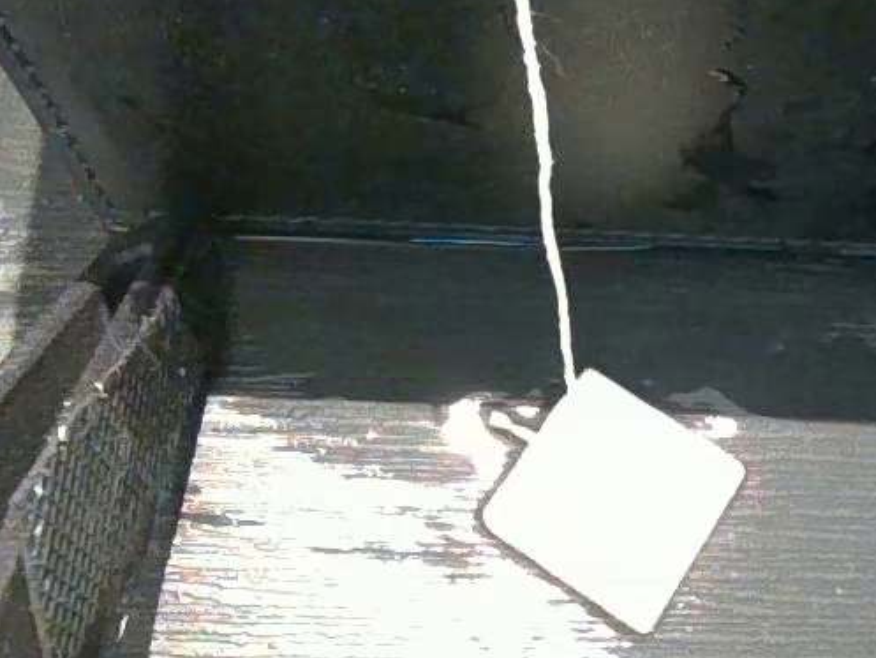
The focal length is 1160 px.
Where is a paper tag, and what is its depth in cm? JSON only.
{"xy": [608, 503], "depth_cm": 12.1}
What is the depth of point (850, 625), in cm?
12.0
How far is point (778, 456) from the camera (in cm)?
12.4
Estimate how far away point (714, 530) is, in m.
0.122
